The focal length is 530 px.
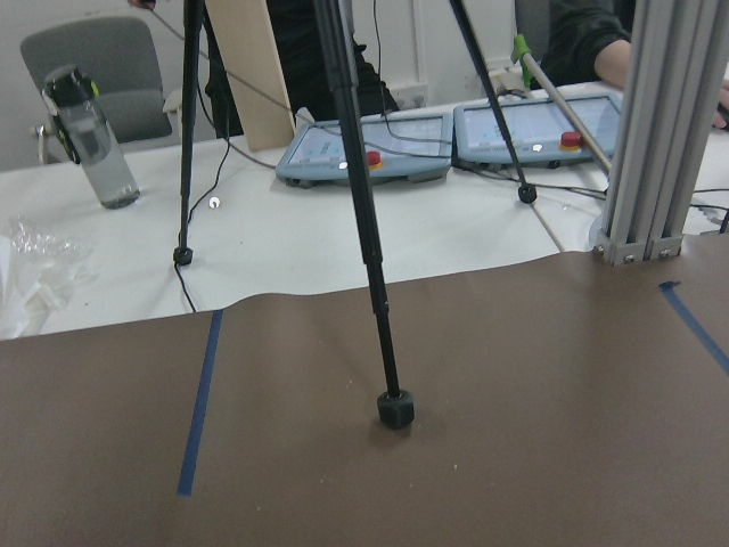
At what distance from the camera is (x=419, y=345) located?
48.6cm

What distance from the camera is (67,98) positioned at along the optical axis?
779mm

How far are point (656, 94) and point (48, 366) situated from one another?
0.614 metres

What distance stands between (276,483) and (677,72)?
43.5cm

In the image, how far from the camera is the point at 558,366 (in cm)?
44.1

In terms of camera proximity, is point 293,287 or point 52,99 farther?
point 52,99

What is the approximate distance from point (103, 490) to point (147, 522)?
55 mm

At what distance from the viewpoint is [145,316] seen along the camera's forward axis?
2.106ft

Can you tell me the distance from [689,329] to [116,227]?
31.36 inches

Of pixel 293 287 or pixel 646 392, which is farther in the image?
pixel 293 287

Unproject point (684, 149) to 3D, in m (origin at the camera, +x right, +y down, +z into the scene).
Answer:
(0.272, -0.108, 0.451)

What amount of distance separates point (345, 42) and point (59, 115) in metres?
0.699

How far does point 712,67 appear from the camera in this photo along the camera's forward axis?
41.2 cm

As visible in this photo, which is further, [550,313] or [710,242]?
[710,242]

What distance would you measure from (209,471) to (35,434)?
0.181 m

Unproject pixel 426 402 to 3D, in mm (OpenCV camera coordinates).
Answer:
(50, 102, 430)

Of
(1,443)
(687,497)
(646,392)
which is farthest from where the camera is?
(1,443)

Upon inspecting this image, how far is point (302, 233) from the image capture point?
30.54 inches

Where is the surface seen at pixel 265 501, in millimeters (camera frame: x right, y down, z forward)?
(-71, 161, 377)

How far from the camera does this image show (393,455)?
393 mm

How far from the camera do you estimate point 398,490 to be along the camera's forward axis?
0.369 m

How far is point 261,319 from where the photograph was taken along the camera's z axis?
0.552 metres

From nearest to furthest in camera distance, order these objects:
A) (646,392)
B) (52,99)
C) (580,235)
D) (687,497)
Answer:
(687,497) → (646,392) → (580,235) → (52,99)
